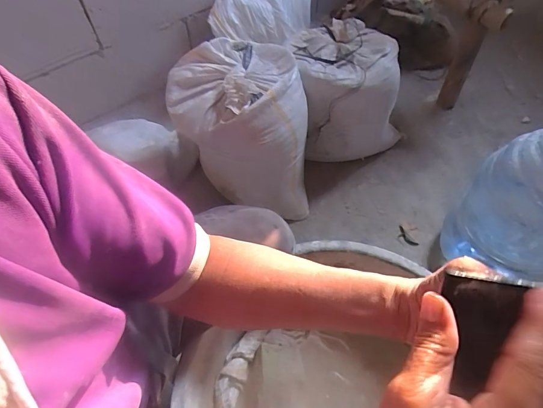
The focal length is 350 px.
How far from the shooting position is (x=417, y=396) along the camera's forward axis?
0.187m

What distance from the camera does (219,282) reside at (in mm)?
359

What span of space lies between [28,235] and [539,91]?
55.70 inches

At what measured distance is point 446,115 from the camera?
3.677 ft

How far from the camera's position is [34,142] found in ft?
0.750

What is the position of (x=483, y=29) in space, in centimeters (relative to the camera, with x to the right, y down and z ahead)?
(54.4, -44.7, 90.4)

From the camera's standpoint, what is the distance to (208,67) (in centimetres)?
73.6

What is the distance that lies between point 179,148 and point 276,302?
75.2cm

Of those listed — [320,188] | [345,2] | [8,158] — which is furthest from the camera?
[345,2]

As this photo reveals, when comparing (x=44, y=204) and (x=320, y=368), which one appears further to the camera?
(x=320, y=368)

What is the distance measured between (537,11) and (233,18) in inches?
36.98

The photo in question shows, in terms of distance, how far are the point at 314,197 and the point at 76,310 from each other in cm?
78.7

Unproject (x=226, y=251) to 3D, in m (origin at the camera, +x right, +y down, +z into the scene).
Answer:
(-0.048, 0.051, 0.373)

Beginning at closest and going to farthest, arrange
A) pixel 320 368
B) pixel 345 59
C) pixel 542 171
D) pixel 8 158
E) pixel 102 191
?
pixel 8 158 → pixel 102 191 → pixel 542 171 → pixel 320 368 → pixel 345 59

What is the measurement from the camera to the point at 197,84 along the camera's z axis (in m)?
0.741

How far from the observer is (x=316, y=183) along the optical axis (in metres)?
1.005

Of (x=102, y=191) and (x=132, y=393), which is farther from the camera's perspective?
(x=132, y=393)

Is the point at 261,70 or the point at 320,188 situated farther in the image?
the point at 320,188

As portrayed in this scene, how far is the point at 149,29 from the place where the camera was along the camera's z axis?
3.435ft

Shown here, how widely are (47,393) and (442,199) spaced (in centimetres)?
95.7

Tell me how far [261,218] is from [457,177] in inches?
27.75

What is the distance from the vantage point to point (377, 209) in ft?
3.159

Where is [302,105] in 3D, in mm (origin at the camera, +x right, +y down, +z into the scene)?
(68, -218, 778)
